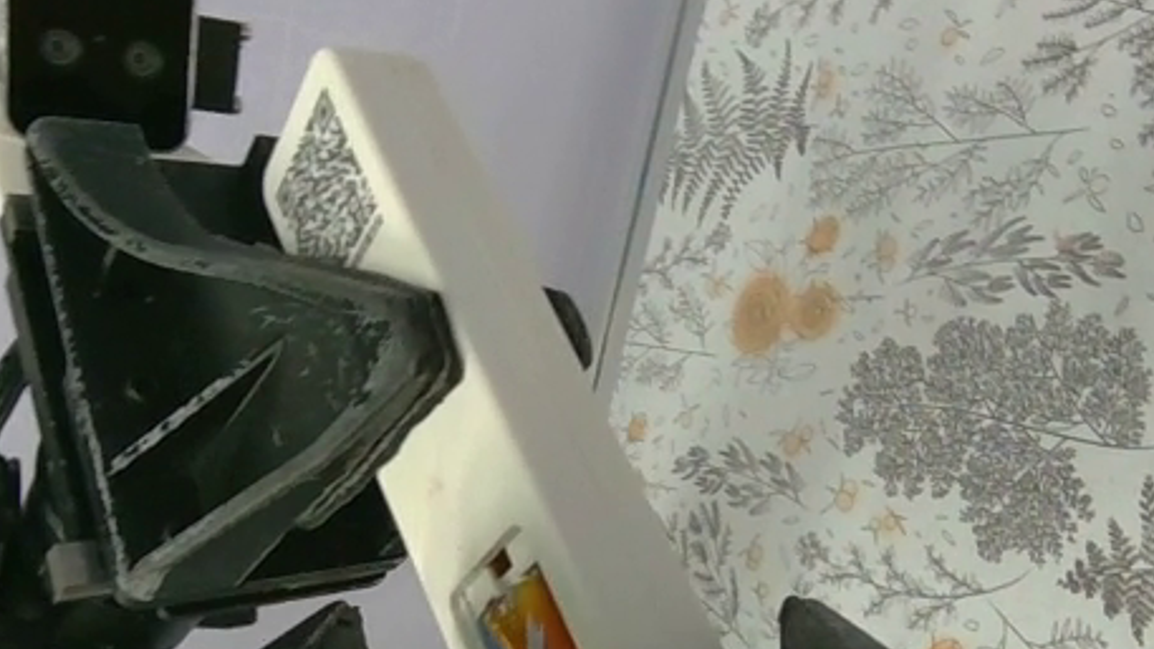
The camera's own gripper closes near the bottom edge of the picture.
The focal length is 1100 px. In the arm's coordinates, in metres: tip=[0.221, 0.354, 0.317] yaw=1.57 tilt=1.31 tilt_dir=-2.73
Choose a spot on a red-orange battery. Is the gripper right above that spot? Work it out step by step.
Red-orange battery: pixel (526, 625)
Going straight down, the gripper lands at: (572, 626)
Gap right in the image ≈ -0.004 m
Gap up in the image ≈ 0.000 m
Image right, in the arm's axes = (cos(yaw), sin(yaw)) = (cos(1.57), sin(1.57)) = (0.001, 1.000)
Image up, in the arm's axes = (-sin(yaw), cos(yaw)) = (-1.000, 0.001)
Move = gap right × image right + gap up × image up = -0.004 × (0.001, 1.000) + 0.000 × (-1.000, 0.001) = (0.000, -0.004) m
Target = tip + move = (0.221, 0.354) + (0.000, -0.004) = (0.221, 0.350) m
Distance to move = √(0.000² + (-0.004)²) = 0.004 m
Lined up (within 0.02 m)? 0.004 < 0.02, so yes
